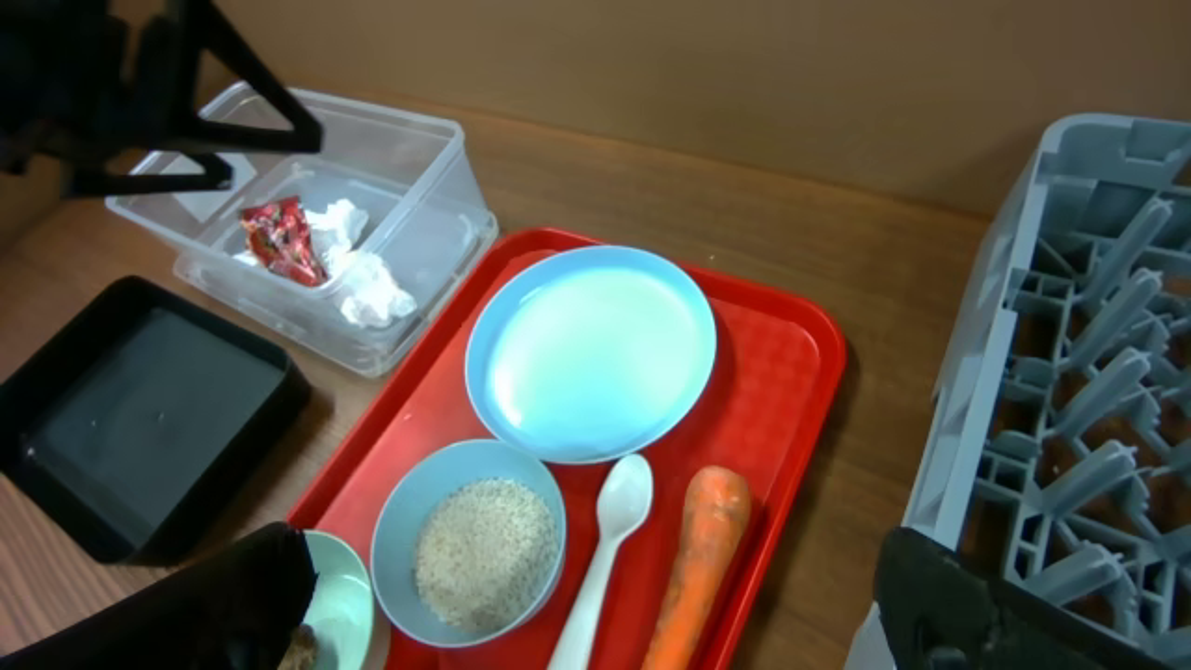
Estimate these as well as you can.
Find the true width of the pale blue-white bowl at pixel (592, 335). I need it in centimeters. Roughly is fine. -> 18
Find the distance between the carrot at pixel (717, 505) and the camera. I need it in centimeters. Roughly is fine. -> 34
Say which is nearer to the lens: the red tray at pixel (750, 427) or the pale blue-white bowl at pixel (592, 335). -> red tray
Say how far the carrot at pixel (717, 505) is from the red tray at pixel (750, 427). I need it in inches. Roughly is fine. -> 3
